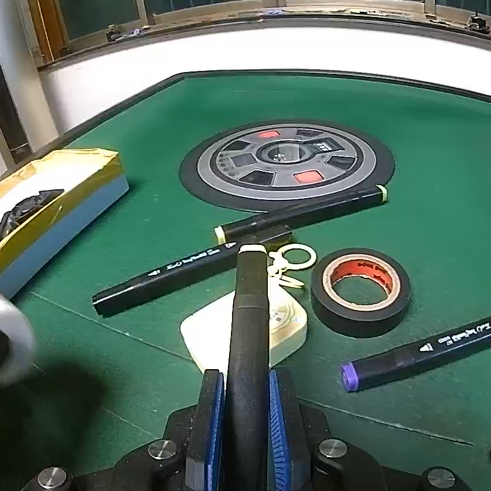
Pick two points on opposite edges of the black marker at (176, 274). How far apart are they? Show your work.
True span: about 13.6 cm
Edge pixels: (94, 308), (289, 229)
Apparent span = sqrt((289 - 94)^2 + (308 - 229)^2) = 210 px
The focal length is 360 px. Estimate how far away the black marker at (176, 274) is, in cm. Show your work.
Depth = focal length * true span / apparent span = 360 * 13.6 / 210 = 23.3 cm
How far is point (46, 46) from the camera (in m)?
1.40
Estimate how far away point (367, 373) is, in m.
0.15
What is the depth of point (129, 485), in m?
0.06
